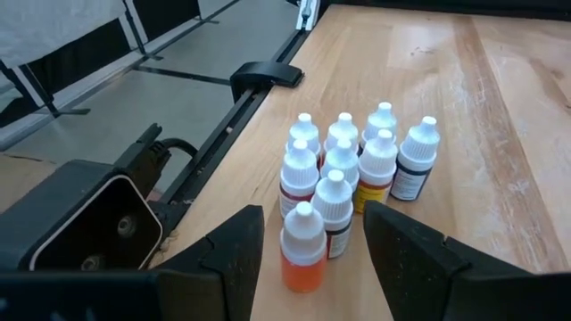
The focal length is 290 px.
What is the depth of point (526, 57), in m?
0.282
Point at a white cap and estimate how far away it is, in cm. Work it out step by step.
Position in the image: (302, 235)
Edge pixels: (280, 233), (325, 233)
Size in pixels = 325 − 280 = 45 px
Real size ≈ 1.6 cm
Distance from the camera = focal length × real size / size in pixels = 290 × 1.6 / 45 = 10.3 cm
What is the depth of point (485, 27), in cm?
33.9
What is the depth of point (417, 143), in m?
0.137
